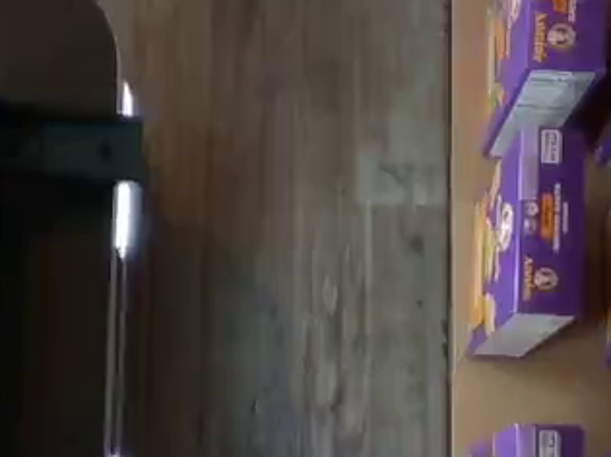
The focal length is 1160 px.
Operator: Camera distance of point (169, 12)?
Robot: 1148 millimeters
Operator: Estimate how far from the lens point (322, 82) is.
Robot: 1132 millimeters
Operator: What distance separates point (355, 339) from the camera?
Robot: 1063 millimeters
